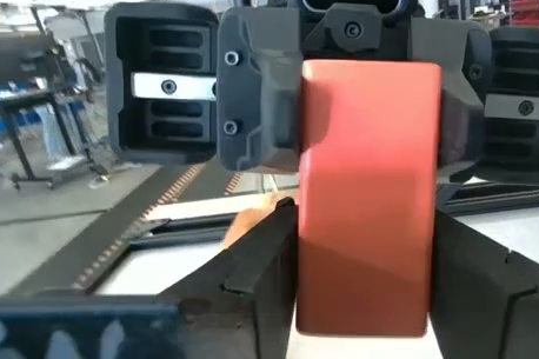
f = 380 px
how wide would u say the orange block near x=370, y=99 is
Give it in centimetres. 3.0 cm.
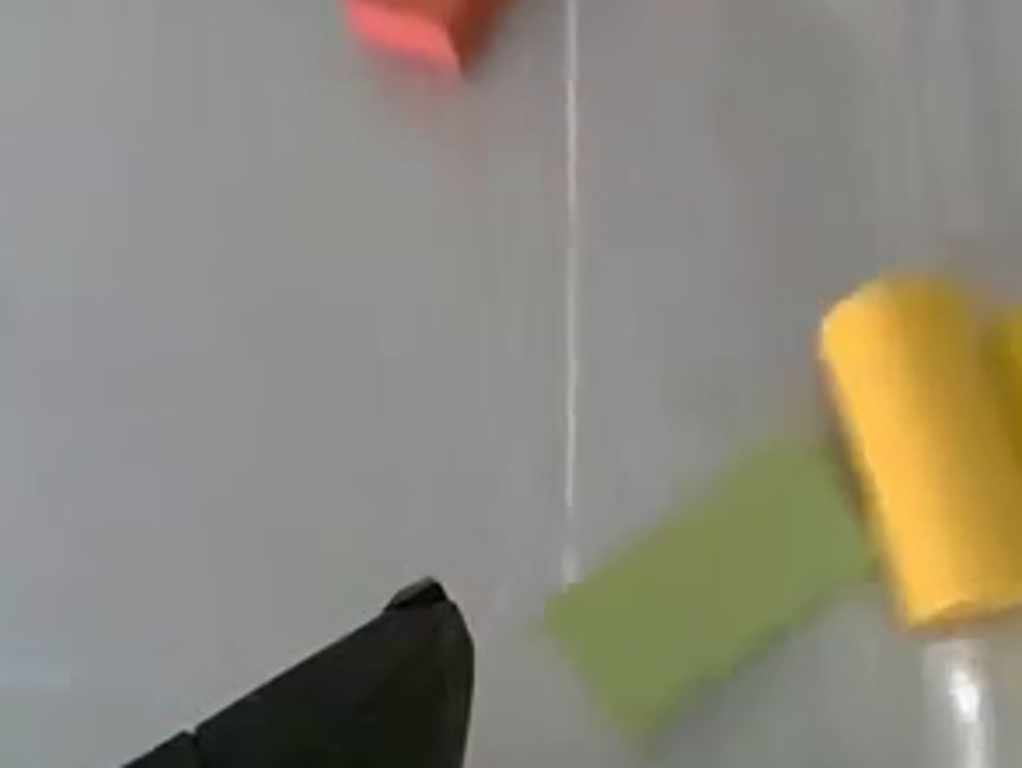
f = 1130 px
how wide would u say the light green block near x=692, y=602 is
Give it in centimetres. 3.0 cm.
